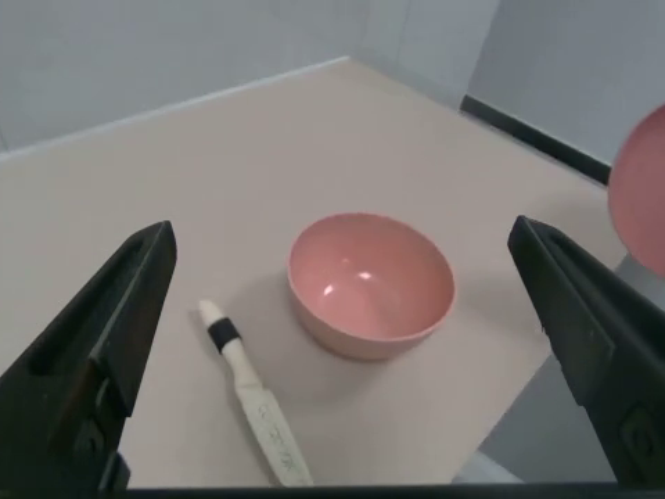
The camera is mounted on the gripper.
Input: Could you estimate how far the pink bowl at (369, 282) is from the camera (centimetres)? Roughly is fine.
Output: 48 centimetres
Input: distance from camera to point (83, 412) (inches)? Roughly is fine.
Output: 3 inches
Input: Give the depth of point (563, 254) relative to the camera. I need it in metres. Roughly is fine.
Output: 0.11 metres
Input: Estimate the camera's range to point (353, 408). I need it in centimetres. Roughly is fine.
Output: 39 centimetres
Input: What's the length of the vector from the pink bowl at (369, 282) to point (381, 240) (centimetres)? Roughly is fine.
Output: 5 centimetres
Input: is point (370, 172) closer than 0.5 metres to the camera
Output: nope
